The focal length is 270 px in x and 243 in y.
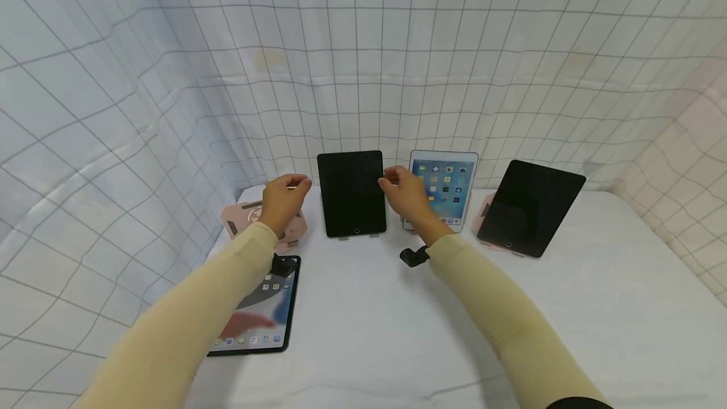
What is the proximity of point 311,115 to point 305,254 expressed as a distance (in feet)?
1.08

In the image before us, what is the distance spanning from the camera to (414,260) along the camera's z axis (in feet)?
1.57

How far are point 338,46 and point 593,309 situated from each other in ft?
2.32

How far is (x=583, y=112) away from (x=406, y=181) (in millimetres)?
436

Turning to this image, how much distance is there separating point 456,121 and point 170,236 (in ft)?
1.98

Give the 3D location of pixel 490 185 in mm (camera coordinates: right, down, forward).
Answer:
(314, -58, 740)

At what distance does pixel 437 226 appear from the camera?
44.8 centimetres

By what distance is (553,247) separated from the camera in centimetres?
57.0

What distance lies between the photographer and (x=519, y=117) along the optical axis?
60.3 cm

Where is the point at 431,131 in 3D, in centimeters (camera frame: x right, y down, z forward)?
(12.8, -18.5, 61.6)

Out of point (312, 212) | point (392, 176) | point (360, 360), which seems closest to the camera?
point (360, 360)

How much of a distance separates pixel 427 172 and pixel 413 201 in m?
0.12

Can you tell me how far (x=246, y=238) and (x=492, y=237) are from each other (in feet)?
2.29

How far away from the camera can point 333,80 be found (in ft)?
1.72

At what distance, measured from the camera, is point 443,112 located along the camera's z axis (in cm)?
58.6

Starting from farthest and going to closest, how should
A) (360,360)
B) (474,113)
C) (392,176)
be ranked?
1. (474,113)
2. (392,176)
3. (360,360)

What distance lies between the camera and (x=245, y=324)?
45.9 cm

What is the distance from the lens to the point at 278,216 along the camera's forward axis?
1.408ft

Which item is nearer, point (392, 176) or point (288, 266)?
point (288, 266)

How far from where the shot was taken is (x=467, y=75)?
20.83 inches

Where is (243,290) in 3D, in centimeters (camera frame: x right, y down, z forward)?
(-17.0, 12.2, 35.1)

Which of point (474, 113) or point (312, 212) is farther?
point (312, 212)
